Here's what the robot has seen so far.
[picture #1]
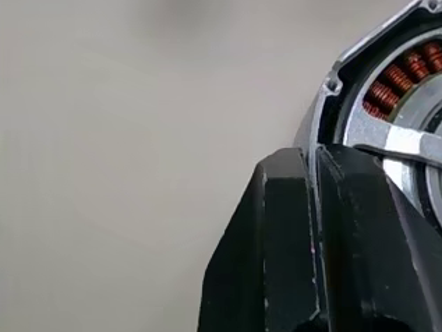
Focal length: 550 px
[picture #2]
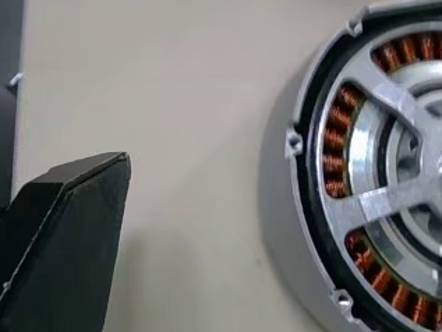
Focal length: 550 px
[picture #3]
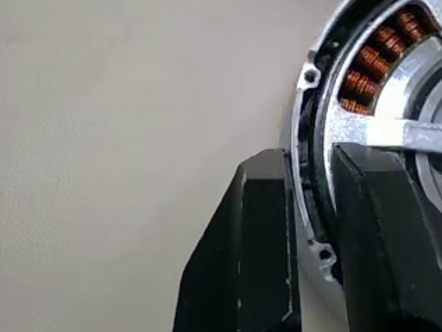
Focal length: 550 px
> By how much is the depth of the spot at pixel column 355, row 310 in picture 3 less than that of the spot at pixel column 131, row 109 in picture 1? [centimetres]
4.2 cm
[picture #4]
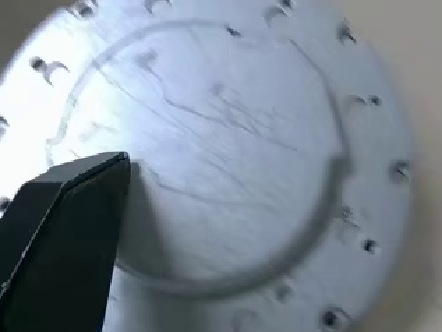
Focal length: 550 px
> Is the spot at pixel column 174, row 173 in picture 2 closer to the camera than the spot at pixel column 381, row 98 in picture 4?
No
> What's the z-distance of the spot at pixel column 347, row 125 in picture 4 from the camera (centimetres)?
About 10.7 cm
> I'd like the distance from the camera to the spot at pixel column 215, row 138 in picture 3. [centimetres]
About 13.2 cm
